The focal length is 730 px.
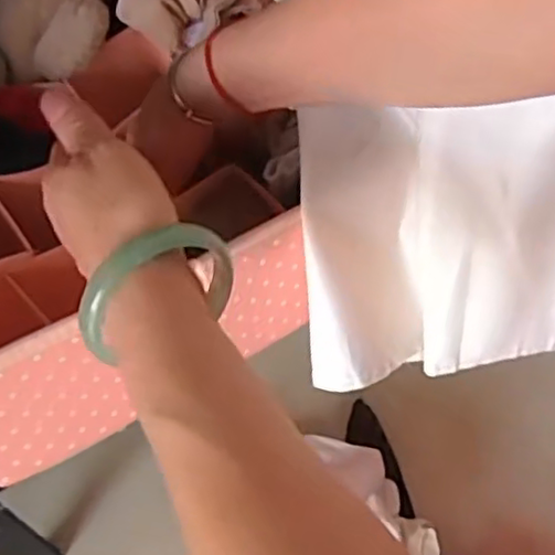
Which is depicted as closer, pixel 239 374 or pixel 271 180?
pixel 239 374

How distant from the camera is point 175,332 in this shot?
257 millimetres

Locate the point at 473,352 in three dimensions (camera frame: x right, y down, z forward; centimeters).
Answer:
(12.6, 4.8, 45.6)

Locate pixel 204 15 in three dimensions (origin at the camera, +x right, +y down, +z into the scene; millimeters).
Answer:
(-49, -179, 520)

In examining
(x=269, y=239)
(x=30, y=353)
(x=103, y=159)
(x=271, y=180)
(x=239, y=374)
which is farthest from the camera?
(x=271, y=180)

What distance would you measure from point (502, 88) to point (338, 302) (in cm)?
15.8

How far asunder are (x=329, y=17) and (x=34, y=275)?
216 millimetres

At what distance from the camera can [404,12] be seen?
0.294 m

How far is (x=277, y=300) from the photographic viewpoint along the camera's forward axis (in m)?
0.438

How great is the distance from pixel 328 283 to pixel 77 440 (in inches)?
6.78

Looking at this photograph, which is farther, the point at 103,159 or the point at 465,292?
the point at 465,292

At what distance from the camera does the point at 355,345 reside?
0.418m

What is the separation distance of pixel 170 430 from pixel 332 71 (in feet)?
0.589

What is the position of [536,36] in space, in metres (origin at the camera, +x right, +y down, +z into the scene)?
(0.093, -0.086, 0.262)

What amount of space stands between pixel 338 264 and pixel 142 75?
0.242 metres

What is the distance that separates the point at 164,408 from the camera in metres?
0.241

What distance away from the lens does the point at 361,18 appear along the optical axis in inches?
12.07

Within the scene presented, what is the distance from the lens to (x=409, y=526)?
47.7 cm

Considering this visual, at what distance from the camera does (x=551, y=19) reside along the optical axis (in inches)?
10.08

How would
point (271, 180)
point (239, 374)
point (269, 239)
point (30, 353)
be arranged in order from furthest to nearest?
point (271, 180), point (269, 239), point (30, 353), point (239, 374)

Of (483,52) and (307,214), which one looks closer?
(483,52)

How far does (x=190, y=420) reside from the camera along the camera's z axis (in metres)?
0.234

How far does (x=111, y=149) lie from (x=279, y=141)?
157mm
